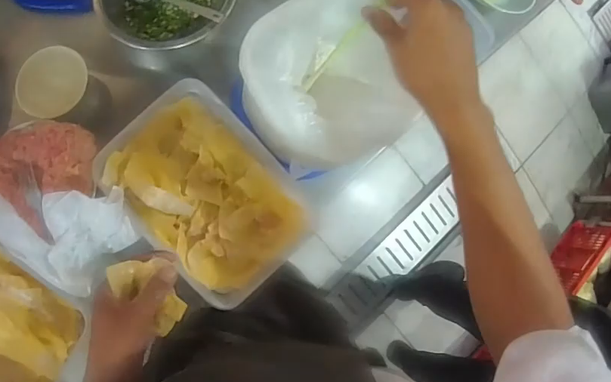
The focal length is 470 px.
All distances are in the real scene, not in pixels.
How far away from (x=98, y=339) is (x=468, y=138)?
1.176ft

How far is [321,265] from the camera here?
4.799ft

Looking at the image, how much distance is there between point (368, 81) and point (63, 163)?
338mm

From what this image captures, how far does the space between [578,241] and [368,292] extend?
2.840ft

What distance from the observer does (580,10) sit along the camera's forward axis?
6.534 feet

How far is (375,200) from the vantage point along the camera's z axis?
5.403ft

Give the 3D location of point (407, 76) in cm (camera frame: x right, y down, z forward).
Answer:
(8.3, -9.6, 36.6)

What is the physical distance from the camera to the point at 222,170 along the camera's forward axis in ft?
1.799

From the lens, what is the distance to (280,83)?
1.368 ft

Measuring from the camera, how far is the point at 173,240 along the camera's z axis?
0.535m

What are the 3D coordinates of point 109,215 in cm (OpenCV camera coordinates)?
(-19.1, 1.8, 42.8)

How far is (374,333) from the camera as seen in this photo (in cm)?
172.3

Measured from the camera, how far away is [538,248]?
0.363 metres

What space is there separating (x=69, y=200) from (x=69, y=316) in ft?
0.557

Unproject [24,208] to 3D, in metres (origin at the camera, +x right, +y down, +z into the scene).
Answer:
(-0.327, 0.006, 0.475)

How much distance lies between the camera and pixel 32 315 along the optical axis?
1.555 feet
